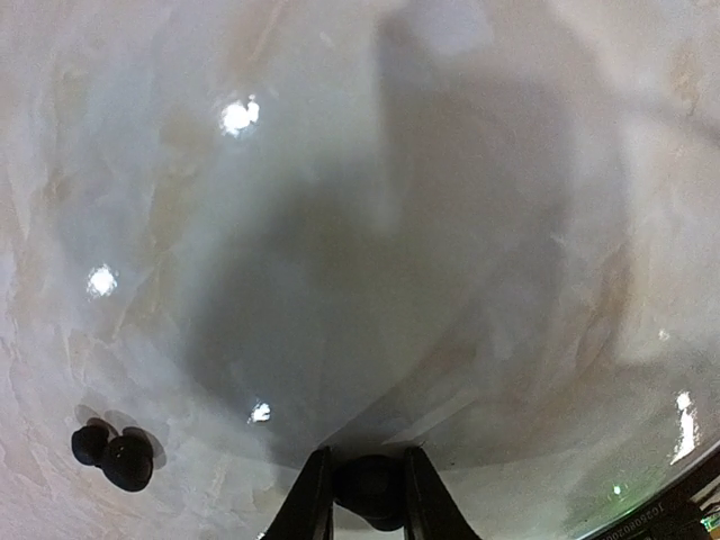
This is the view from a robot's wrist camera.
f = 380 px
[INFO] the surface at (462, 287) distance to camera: 7 centimeters
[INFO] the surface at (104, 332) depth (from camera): 8 centimeters
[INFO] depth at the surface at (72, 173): 6 centimeters
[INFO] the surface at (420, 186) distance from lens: 7 centimeters
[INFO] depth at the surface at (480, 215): 7 centimeters
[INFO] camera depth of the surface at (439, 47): 6 centimeters
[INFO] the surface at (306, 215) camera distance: 7 centimeters
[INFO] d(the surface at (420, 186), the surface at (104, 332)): 8 centimeters
